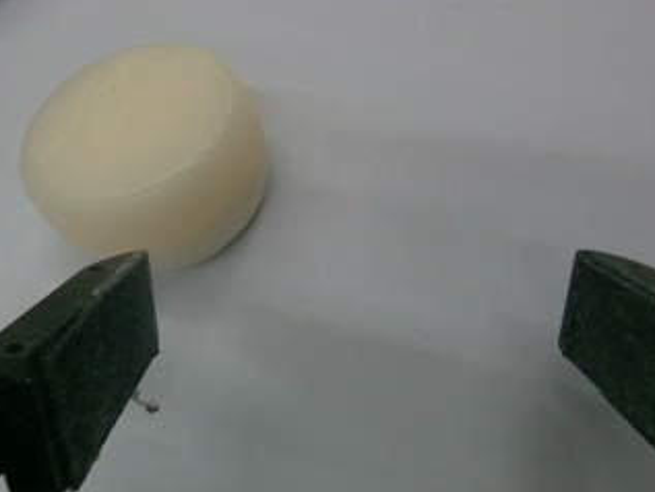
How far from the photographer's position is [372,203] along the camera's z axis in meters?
0.135

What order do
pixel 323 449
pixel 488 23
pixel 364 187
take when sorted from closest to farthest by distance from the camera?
pixel 323 449 < pixel 364 187 < pixel 488 23

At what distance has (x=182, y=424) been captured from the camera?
0.112 meters

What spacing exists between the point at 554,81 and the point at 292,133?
8.8cm

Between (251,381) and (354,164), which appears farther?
(354,164)

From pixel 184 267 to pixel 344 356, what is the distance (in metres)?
0.055

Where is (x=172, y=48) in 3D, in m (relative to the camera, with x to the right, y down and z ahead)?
(-0.045, -0.057, 0.128)

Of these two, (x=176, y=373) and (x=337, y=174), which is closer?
(x=176, y=373)

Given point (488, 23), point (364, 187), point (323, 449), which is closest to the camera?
point (323, 449)

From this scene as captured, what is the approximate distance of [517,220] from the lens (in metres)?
0.126

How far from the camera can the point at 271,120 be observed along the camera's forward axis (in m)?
0.158

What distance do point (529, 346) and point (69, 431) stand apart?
3.84 inches

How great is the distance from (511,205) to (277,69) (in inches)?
3.93

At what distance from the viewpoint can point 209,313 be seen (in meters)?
0.126

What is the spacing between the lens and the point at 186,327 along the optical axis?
0.411 feet

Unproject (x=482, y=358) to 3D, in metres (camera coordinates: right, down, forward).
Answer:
(0.038, 0.027, 0.110)

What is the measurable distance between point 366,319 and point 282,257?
3.1 cm

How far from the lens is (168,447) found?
4.34 inches

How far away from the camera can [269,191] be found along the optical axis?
0.471ft

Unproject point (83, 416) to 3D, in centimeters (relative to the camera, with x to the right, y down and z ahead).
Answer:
(-3.6, 2.5, 6.6)

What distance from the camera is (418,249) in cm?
12.6

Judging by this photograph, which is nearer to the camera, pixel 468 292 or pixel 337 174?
pixel 468 292

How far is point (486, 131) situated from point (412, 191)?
1.26 inches
